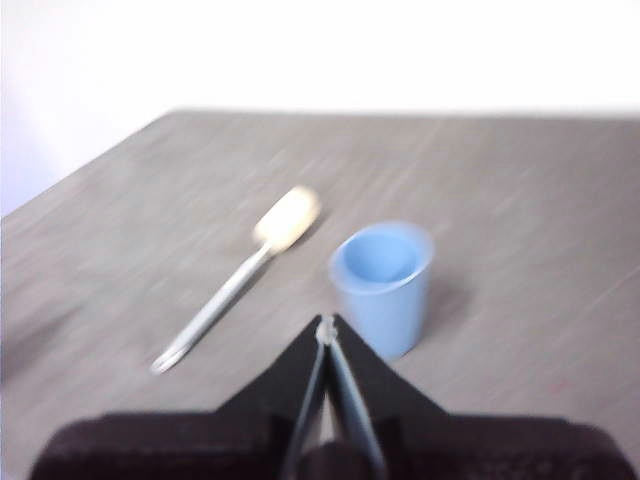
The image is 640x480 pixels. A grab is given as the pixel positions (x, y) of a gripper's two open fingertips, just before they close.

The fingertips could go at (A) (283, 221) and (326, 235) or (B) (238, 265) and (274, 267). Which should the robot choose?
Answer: B

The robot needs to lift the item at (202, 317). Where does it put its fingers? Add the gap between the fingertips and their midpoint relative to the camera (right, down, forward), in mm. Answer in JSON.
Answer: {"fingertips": [[247, 251], [281, 258]], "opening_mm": 53, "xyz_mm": [-82, 21, 580]}

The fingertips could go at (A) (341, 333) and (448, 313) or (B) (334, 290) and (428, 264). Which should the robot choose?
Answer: B

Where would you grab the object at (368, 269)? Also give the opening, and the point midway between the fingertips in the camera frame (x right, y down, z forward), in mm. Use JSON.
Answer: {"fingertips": [[333, 286], [432, 273]], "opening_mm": 90, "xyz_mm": [50, 38, 411]}

